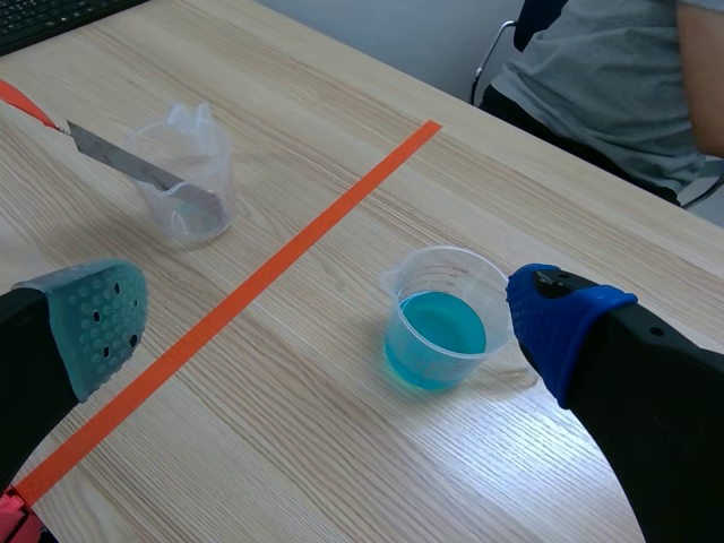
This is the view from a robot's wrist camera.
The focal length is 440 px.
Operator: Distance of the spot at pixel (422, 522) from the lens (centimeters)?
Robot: 30.9 centimetres
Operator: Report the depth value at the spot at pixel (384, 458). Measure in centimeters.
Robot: 33.1 centimetres
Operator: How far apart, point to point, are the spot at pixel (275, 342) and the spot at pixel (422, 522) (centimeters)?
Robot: 17.8 centimetres
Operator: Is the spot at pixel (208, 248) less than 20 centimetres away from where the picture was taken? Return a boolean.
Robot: false
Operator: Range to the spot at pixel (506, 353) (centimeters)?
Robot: 38.5 centimetres
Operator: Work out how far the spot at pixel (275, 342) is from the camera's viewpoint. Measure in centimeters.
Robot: 37.7 centimetres
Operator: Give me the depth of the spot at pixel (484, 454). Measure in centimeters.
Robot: 33.7 centimetres
